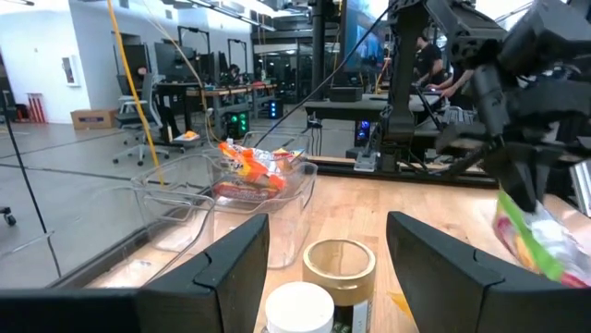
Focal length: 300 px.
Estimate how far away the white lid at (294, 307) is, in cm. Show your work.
Physical size ≈ 4.3 cm
Opposite edges: (265, 307), (333, 307)
Size in pixels = 333 - 265 = 68 px
Depth = focal length · physical size / size in pixels = 300 · 4.3 / 68 = 19.0 cm
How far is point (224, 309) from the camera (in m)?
0.06
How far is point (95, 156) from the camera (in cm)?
402.7
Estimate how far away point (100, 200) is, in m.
2.78
